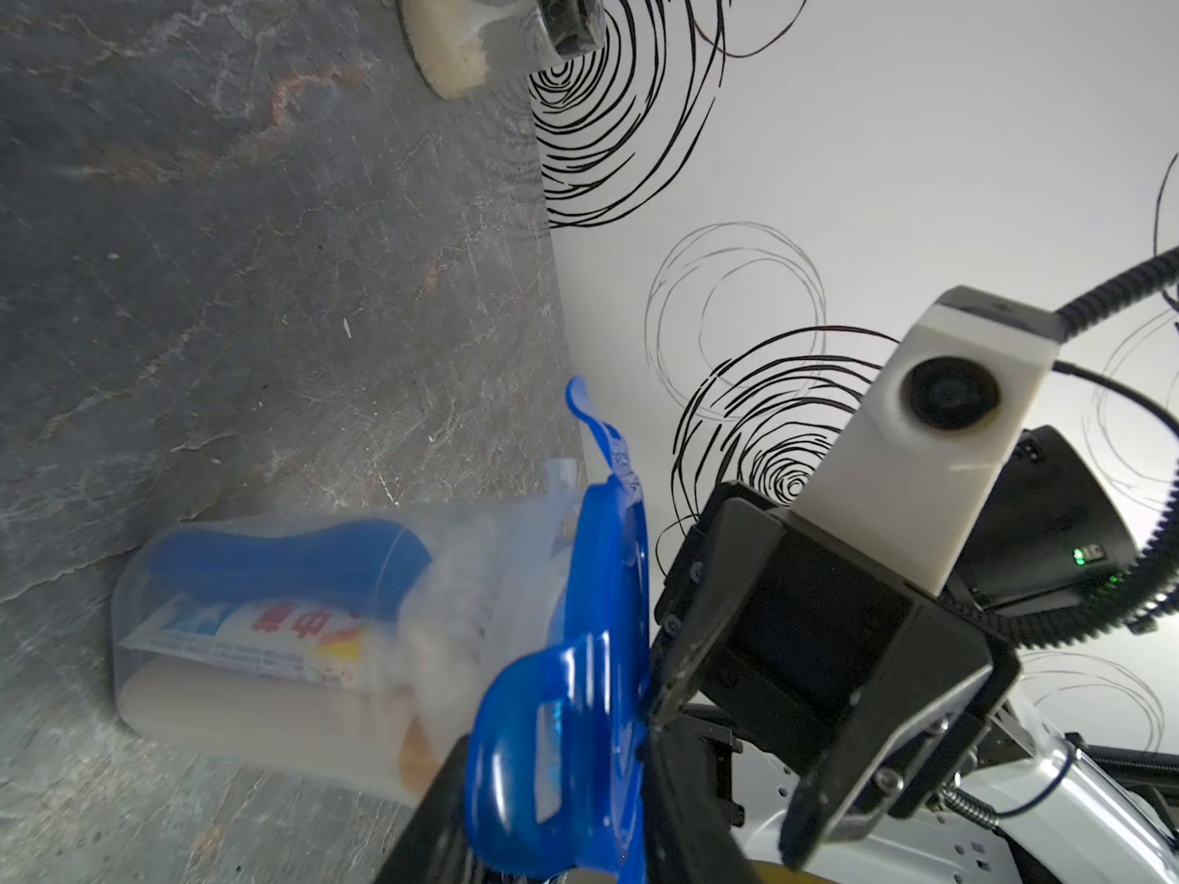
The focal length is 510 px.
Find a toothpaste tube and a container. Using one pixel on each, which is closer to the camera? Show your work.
Toothpaste tube: pixel (288, 639), depth: about 12.5 cm
Container: pixel (482, 34), depth: about 31.0 cm
Depths: 12.5 < 31.0
Closer to the camera: toothpaste tube
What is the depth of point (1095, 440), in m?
0.507
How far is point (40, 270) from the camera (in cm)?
13.9
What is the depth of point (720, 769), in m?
0.376
